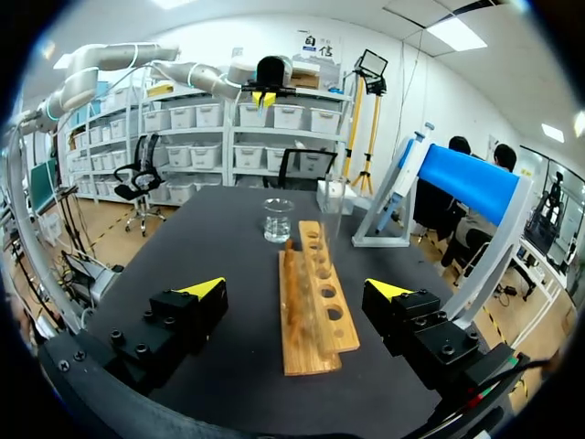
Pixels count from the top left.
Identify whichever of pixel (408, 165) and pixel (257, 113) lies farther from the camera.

Pixel (257, 113)

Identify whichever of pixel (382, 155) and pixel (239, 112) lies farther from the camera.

Pixel (382, 155)

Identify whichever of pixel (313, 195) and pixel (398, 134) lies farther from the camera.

Pixel (398, 134)

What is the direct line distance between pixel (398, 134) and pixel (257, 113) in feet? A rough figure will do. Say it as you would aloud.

Six feet

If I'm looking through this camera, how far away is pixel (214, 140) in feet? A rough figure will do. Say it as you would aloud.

Seven feet

